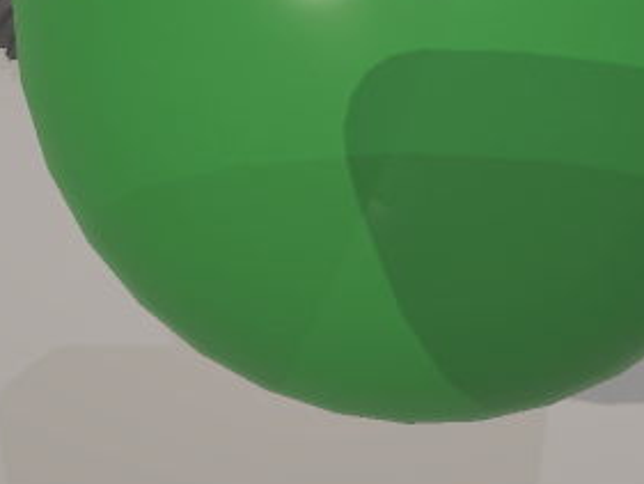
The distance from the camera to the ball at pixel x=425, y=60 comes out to 52mm.
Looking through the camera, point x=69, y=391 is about 159mm away.
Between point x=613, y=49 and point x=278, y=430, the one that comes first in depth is point x=613, y=49.
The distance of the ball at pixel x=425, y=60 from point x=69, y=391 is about 123mm.
